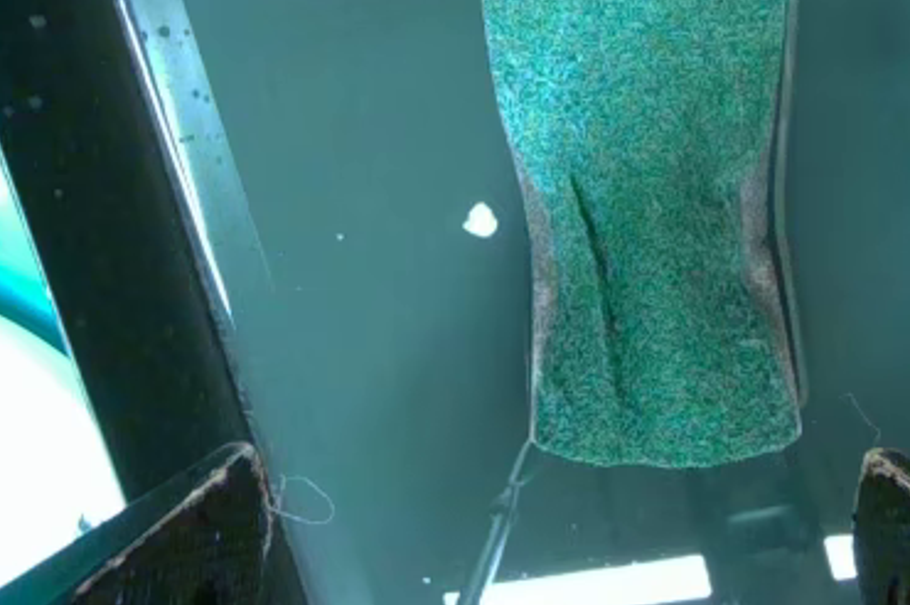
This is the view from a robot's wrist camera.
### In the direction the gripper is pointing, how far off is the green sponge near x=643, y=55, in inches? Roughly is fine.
3 inches

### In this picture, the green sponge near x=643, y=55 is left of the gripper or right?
right

